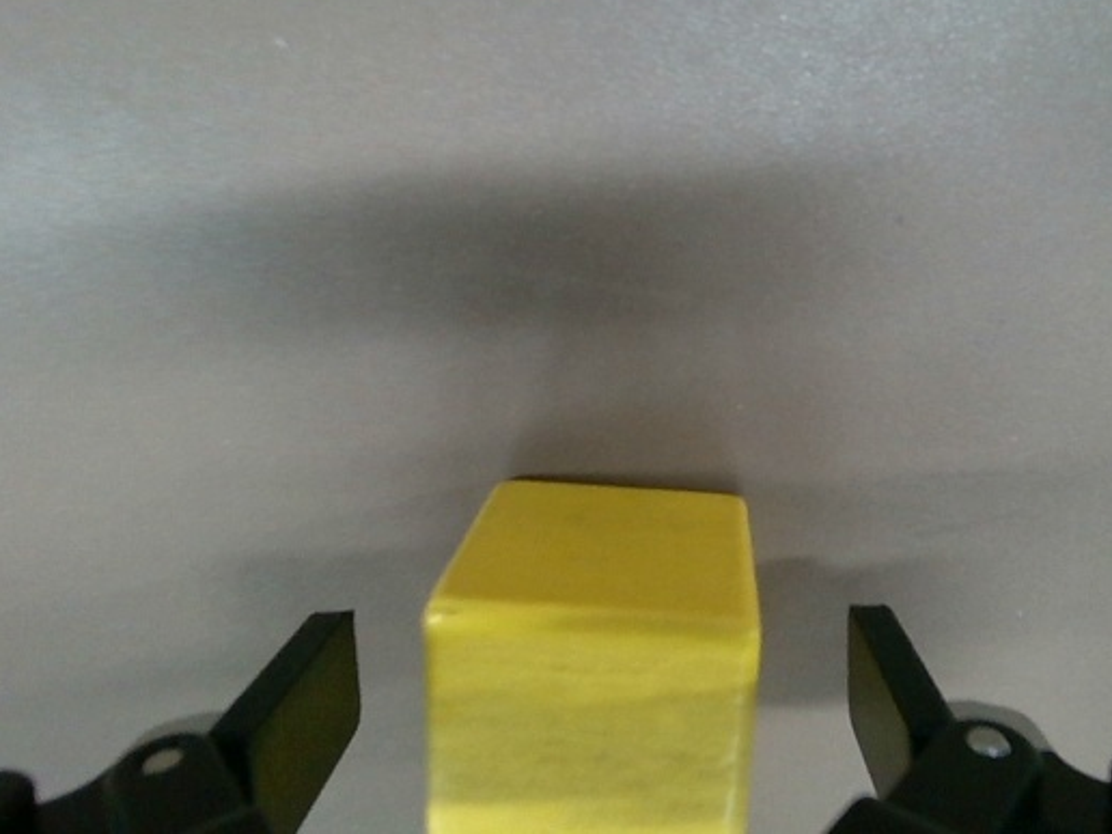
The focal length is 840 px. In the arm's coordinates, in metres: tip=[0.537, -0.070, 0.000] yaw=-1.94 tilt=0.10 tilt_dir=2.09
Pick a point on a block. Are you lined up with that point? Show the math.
Block: at (591, 673)
Going straight down, the gripper lands at: (603, 623)
Error right in the picture ~ 0.003 m
Error up in the picture ~ 0.012 m (as if seen from straight overhead; perspective puts the point's pixel below the landing spot)
Picture right, in the arm's axes = (cos(yaw), sin(yaw)) = (cos(-1.94), sin(-1.94)) = (-0.361, -0.933)
Picture up, in the arm's axes = (-sin(yaw), cos(yaw)) = (0.933, -0.361)
Move = error right * picture right + error up * picture up = 0.003 * (-0.361, -0.933) + 0.012 * (0.933, -0.361) = (0.010, -0.007) m
Goal = tip + move = (0.537, -0.070) + (0.010, -0.007) = (0.547, -0.077) m
Length of the move = sqrt(0.010**2 + (-0.007)**2) = 0.012 m
Lined up (within 0.02 m)? 0.012 < 0.02, so yes
